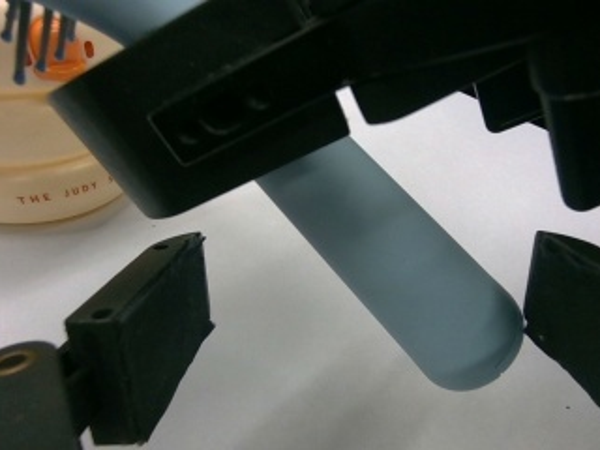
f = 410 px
Prompt: What's the spatial distance between the surface at (462, 368) and the surface at (368, 214)?
Response: I get 1.7 inches.

Prompt: How far apart, point to point, are the surface at (47, 194) and the surface at (272, 280)?
Response: Best guess: 4.3 inches.

Prompt: is the surface at (96, 357) nearer to camera compared to the handle at (426, 282)
Response: yes

